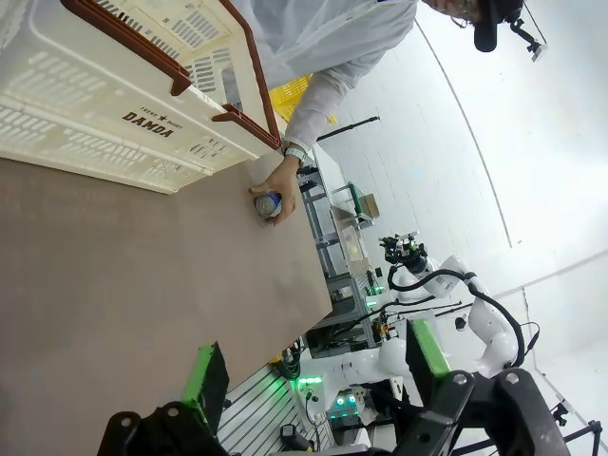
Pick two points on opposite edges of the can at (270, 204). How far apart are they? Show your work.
Actual size ≈ 7.5 cm
Edge pixels: (255, 208), (281, 203)
Size in pixels = √((281 - 255)² + (208 - 203)²) = 26 px
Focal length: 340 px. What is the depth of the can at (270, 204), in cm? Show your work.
Distance = focal length · actual size / size in pixels = 340 · 7.5 / 26 = 98.1 cm
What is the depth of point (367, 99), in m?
3.945
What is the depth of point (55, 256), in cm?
31.8
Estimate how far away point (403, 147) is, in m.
3.879
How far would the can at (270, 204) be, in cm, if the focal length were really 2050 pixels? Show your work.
Distance = focal length · actual size / size in pixels = 2050 · 7.5 / 26 = 591.3 cm
